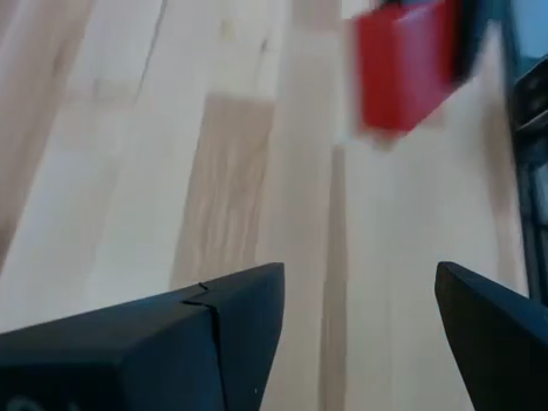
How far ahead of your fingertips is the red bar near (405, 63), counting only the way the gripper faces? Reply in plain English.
About 0.6 centimeters along the axis.

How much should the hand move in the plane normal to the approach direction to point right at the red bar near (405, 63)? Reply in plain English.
The gripper should go 1.0 centimeters right and 5.9 centimeters up.

